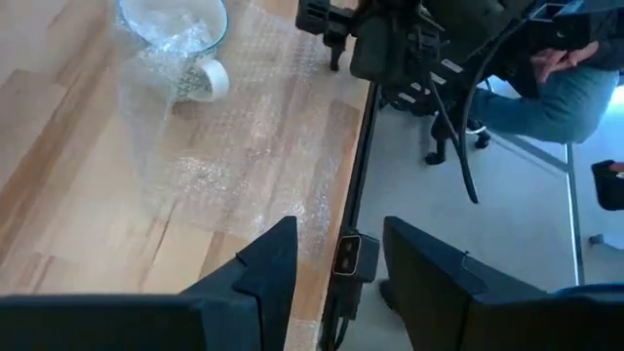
the depth at point (x=197, y=237) in meters? Answer in JSON. -> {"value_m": 0.32}
Compute the depth of point (x=345, y=313) in camera coordinates. (Unit: meters) Answer in JSON. -> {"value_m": 0.34}
Of point (x=269, y=285) and point (x=393, y=147), which is a longer way from the camera? Answer in JSON. -> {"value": "point (x=393, y=147)"}
How far does the camera sit from point (x=496, y=156) in meters? Answer in JSON. -> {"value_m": 1.71}
Point (x=483, y=157) is less than 1 m from camera, true? Answer in JSON. -> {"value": false}
What distance is point (x=493, y=223) from the camera at in meters? Answer in JSON. -> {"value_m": 1.56}
